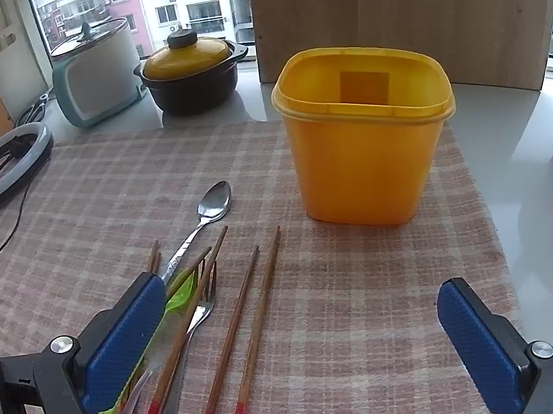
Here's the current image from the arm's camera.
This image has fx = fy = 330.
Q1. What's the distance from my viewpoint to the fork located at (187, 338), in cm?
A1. 25.1

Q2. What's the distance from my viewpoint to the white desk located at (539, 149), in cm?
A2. 39.4

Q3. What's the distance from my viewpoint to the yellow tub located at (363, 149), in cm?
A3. 25.0

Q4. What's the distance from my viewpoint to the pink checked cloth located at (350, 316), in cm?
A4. 25.9

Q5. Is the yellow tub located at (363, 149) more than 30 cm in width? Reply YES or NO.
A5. NO.

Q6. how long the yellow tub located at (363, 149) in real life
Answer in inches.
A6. 6.9

